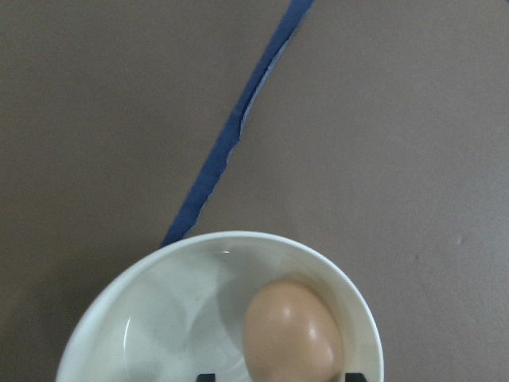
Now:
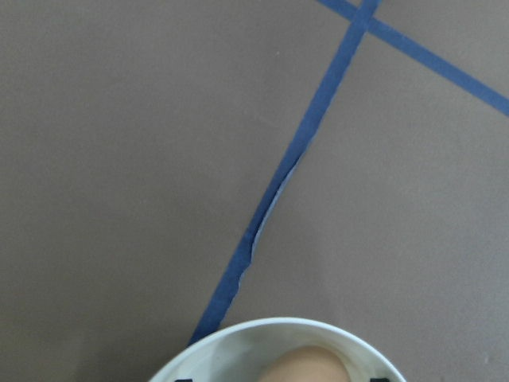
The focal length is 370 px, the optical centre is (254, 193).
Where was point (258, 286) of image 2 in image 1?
[246, 164]
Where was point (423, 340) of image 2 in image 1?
[402, 221]
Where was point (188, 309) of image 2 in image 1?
[176, 184]
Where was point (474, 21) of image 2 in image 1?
out of view
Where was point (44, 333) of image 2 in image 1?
[28, 202]
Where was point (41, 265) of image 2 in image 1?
[19, 133]
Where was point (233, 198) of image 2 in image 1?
[222, 72]
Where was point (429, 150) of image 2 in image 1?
[426, 33]
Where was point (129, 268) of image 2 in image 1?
[113, 140]
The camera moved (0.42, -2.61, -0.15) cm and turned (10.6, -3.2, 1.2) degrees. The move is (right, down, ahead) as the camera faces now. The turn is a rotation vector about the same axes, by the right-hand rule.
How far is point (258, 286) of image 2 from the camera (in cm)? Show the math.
In image 1: (246, 164)
Lens distortion: small
With the camera's turn undone = (246, 164) rotated by (-10.6, 3.2, -1.2) degrees = (267, 233)
Parallax in y = 233 − 286 = -53 px
Pixels from centre = 233 − 193 = 40 px
Depth = (focal length × move down − pixels from centre × move ahead) / parallax = (370 × (-2.61) − 40 × (-0.15)) / (-53) = (-965.7 − (-6)) / (-53) = -959.7 / (-53) = 18.1 cm
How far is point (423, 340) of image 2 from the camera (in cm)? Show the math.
In image 1: (402, 221)
Lens distortion: small
With the camera's turn undone = (402, 221) rotated by (-10.6, 3.2, -1.2) degrees = (433, 290)
Parallax in y = 290 − 340 = -50 px
Pixels from centre = 290 − 193 = 97 px
Depth = (focal length × move down − pixels from centre × move ahead) / parallax = (370 × (-2.61) − 97 × (-0.15)) / (-50) = (-965.7 − (-14.55)) / (-50) = -951.15 / (-50) = 19.0 cm
